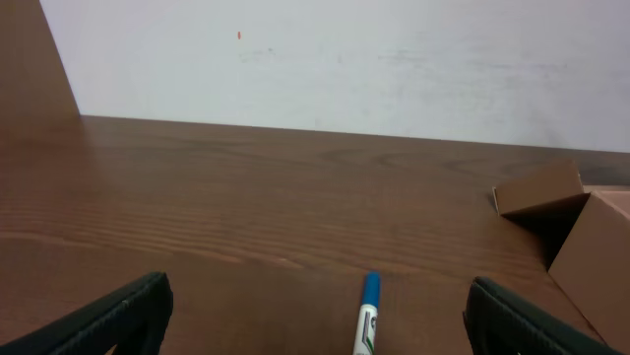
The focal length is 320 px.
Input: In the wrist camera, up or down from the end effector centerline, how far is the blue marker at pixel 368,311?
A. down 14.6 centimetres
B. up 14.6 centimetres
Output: A.
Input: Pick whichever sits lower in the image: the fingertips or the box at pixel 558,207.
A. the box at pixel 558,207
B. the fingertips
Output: B.
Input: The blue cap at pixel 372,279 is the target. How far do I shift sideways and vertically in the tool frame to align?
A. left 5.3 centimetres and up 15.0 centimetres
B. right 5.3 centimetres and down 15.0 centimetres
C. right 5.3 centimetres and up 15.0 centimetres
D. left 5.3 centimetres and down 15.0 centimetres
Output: B.
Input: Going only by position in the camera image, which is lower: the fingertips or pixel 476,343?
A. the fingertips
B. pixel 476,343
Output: B.
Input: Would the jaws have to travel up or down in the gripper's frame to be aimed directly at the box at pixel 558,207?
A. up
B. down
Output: B.
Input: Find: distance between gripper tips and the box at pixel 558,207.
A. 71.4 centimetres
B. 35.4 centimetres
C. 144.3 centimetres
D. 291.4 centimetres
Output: B.
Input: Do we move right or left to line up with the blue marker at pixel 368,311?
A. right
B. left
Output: A.
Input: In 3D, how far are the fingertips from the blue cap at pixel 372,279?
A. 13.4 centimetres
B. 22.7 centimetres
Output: B.
